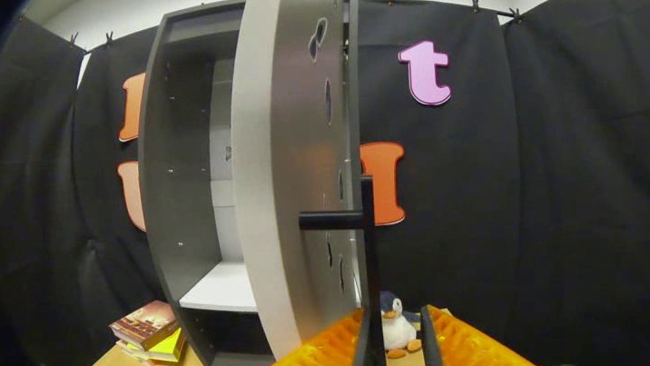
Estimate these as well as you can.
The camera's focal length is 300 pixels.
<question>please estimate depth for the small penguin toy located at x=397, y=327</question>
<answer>Its depth is about 60.7 centimetres.</answer>
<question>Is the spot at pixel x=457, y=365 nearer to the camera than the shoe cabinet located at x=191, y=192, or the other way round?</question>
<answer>The spot at pixel x=457, y=365, I think.</answer>
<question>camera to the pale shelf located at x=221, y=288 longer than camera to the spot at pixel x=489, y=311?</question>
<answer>No</answer>
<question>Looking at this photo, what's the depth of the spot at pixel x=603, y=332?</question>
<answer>Roughly 47.6 centimetres.</answer>
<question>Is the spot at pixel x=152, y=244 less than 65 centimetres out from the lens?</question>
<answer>Yes</answer>
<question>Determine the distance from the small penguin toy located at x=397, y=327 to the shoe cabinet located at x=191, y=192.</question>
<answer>approx 58.3 centimetres</answer>
